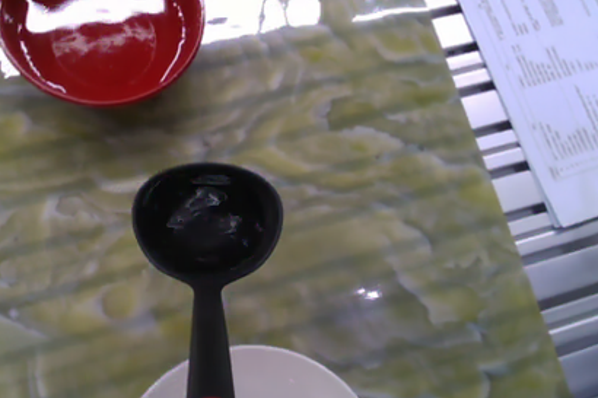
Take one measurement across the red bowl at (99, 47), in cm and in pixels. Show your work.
Real span ≈ 14.6 cm
Edge pixels: (5, 50), (197, 50)
Span in the image = 197 − 5 = 192 px
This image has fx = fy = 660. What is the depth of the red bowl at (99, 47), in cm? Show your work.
Depth = focal length × real span ÷ span in the image = 660 × 14.6 ÷ 192 = 50.2 cm
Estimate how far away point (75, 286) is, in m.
0.517
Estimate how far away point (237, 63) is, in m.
0.575
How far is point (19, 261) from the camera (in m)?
0.517
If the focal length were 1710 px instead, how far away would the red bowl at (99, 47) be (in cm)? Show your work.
Depth = focal length × real span ÷ span in the image = 1710 × 14.6 ÷ 192 = 130.0 cm
